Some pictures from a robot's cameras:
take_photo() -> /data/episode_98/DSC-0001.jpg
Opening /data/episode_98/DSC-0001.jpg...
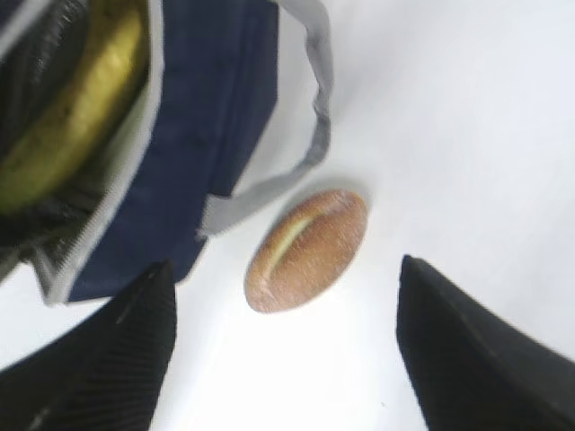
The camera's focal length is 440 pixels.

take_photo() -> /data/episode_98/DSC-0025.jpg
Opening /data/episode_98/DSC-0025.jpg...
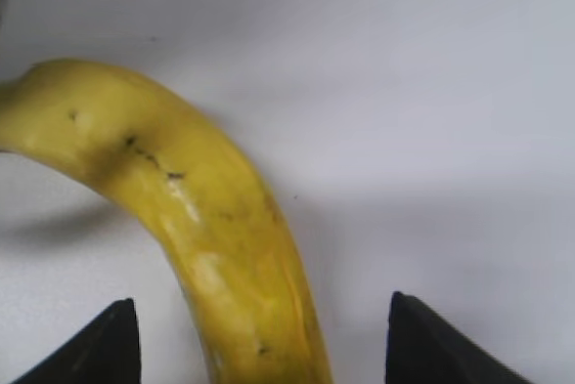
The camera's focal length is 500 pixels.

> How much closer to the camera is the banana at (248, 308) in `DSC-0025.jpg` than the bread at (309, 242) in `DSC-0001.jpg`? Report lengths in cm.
17.9
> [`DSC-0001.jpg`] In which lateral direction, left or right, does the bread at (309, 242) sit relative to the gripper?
right
